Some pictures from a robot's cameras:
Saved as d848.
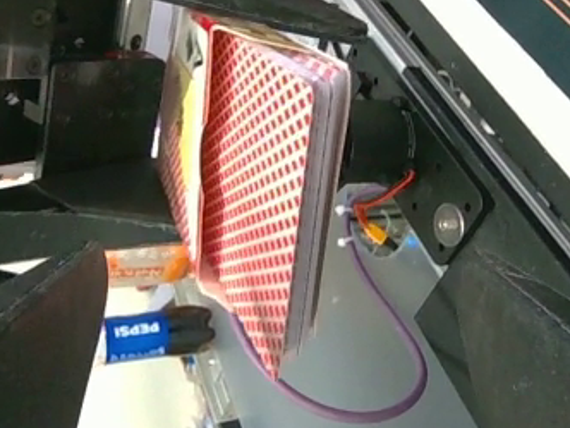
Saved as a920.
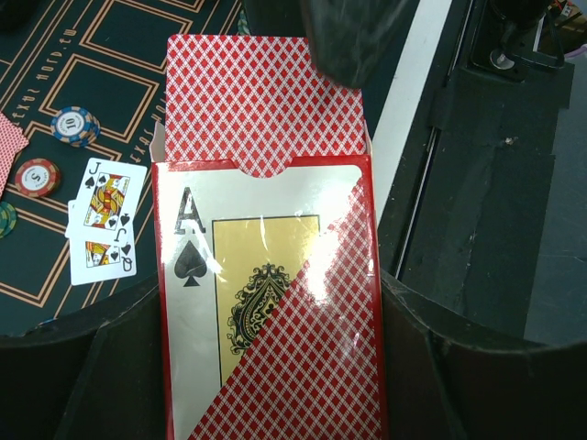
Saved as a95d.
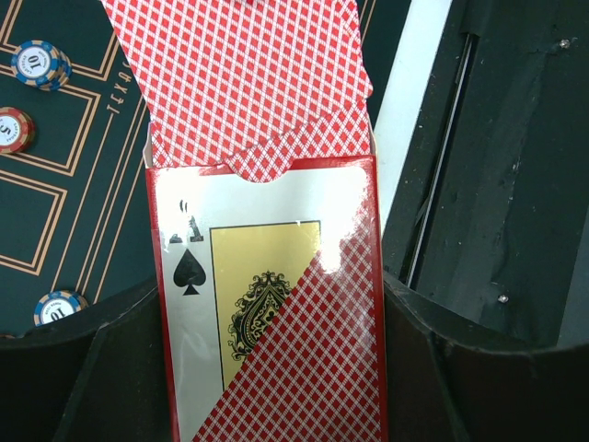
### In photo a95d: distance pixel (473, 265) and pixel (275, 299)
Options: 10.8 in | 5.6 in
10.8 in

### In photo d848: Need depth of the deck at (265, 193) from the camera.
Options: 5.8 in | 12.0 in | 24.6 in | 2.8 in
5.8 in

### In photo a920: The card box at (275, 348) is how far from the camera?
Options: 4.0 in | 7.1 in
4.0 in

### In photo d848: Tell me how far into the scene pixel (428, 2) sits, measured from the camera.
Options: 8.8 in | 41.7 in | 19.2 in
19.2 in

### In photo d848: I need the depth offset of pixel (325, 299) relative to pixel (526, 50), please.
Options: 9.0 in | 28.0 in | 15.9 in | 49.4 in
9.0 in

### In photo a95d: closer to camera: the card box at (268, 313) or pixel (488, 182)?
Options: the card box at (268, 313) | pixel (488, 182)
the card box at (268, 313)

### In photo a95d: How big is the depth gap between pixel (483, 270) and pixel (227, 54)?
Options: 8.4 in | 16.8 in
8.4 in

